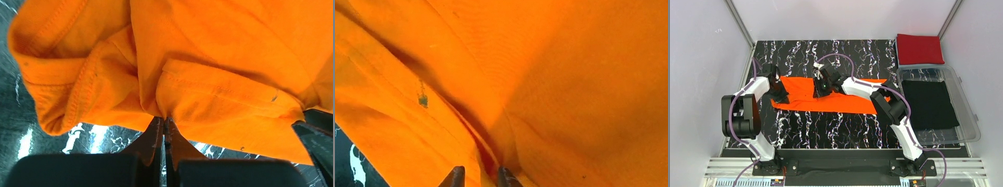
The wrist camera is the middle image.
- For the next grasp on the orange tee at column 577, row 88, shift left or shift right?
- right
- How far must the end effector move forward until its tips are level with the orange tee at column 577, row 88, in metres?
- about 0.02 metres
